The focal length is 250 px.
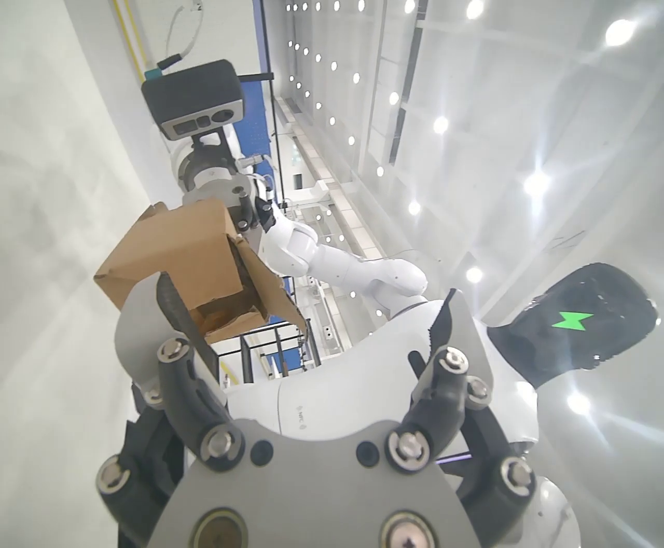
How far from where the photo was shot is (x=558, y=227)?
3260 millimetres

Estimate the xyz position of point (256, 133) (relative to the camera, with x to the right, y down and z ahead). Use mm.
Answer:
(-667, -1586, 2659)

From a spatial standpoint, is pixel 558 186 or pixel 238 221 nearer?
pixel 238 221

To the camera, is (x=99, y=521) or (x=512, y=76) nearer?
(x=99, y=521)

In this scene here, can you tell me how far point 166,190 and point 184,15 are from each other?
4.780ft

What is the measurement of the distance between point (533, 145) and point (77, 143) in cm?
475.3

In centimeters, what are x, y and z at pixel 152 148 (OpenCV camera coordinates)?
(-150.1, -119.2, 218.5)

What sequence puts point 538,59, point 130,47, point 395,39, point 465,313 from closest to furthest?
point 465,313, point 130,47, point 538,59, point 395,39

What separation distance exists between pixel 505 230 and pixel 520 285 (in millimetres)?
928

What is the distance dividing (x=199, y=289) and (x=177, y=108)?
126mm

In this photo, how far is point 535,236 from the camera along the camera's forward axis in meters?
3.60

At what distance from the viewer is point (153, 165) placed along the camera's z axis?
6.927 feet

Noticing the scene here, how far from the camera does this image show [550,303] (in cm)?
44.2

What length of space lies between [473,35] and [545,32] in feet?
3.47

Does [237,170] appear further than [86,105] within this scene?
No

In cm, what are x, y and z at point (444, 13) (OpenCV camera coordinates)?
(204.5, -426.2, 361.6)

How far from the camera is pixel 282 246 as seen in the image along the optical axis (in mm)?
498

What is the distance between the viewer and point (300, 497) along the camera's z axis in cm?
4.9

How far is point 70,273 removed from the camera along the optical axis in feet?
0.92

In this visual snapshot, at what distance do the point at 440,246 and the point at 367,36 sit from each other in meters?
4.79

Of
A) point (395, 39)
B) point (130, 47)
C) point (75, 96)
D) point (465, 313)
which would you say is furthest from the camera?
point (395, 39)

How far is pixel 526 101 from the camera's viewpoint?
3.14 metres

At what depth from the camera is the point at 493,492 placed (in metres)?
0.06
